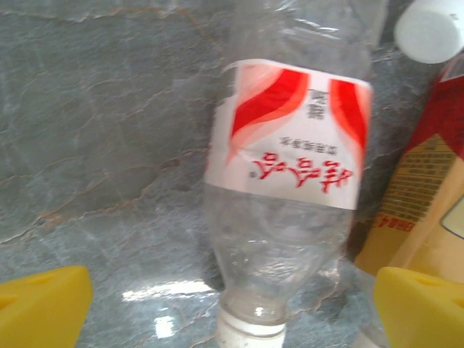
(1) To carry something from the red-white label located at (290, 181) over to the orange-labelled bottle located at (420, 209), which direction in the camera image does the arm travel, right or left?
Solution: Right
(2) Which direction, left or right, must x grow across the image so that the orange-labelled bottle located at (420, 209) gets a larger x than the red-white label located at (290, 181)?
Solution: Right
